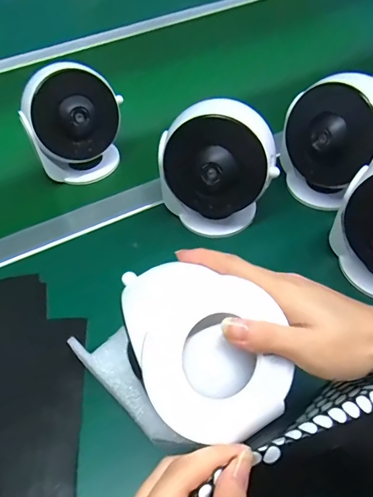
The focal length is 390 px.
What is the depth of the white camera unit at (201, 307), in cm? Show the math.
Opposite edges: (204, 267), (204, 444)
Actual size ≈ 10.4 cm
Apparent size = 444 - 267 = 177 px
Distance from the camera = focal length · actual size / apparent size = 390 · 10.4 / 177 = 22.9 cm
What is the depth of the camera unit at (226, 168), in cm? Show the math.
Opposite edges: (218, 98), (218, 238)
Actual size ≈ 13.9 cm
Apparent size = 238 - 98 = 140 px
Distance from the camera = focal length · actual size / apparent size = 390 · 13.9 / 140 = 38.7 cm
